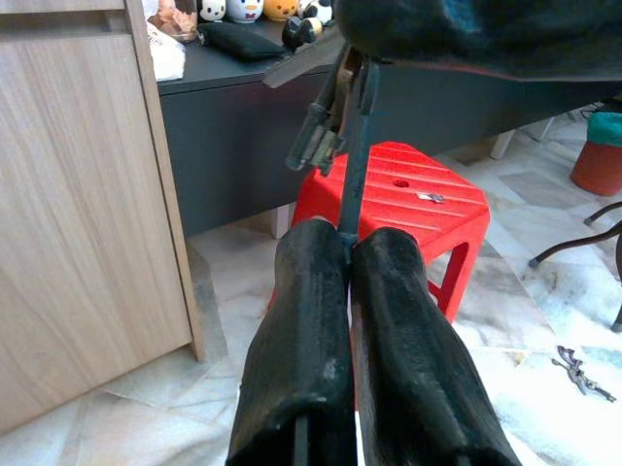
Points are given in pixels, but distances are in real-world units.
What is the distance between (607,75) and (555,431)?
1035mm

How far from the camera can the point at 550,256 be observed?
129.5 centimetres

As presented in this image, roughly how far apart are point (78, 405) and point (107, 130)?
627 mm

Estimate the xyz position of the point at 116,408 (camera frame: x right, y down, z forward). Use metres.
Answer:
(-0.399, 0.367, 0.801)

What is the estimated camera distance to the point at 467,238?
27.52 inches

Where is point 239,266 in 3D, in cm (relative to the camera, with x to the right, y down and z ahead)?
(-20.5, 10.6, 111.7)

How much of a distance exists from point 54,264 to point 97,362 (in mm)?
256

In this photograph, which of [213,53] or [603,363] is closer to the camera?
[213,53]

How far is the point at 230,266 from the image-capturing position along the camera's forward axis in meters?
1.114

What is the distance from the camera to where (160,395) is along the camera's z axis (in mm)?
829

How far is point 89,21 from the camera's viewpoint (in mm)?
393

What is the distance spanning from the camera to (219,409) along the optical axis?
2.695ft

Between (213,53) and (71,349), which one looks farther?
(213,53)

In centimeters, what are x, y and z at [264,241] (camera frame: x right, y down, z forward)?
(-14.4, 3.7, 120.4)

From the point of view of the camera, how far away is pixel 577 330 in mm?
1074

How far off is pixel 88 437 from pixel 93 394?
8.7 centimetres

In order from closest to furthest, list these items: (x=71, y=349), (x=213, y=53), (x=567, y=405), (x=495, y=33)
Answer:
(x=495, y=33) < (x=71, y=349) < (x=213, y=53) < (x=567, y=405)

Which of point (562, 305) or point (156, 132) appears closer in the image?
point (156, 132)

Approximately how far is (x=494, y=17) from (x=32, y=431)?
0.985 m

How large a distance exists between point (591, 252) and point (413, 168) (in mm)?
968

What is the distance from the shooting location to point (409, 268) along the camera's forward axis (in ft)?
0.271

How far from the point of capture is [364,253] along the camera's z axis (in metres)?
0.091

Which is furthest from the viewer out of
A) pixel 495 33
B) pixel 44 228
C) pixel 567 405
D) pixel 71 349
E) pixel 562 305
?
pixel 562 305
